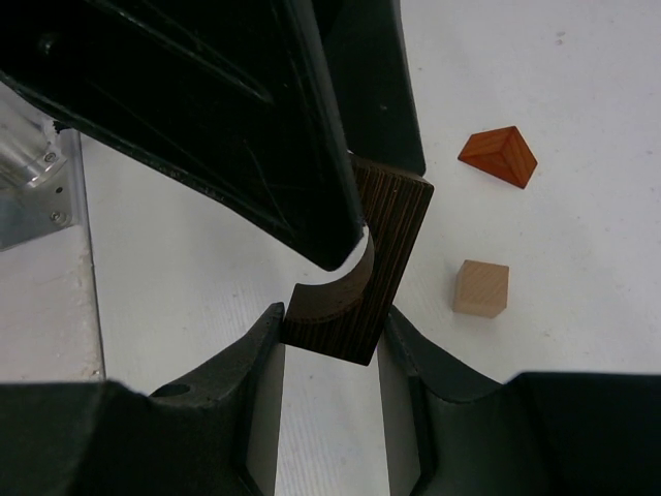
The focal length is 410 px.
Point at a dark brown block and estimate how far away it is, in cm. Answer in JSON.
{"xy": [499, 152], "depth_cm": 31.2}
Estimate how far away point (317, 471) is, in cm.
25.4
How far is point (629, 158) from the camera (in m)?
0.318
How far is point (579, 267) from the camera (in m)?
0.290
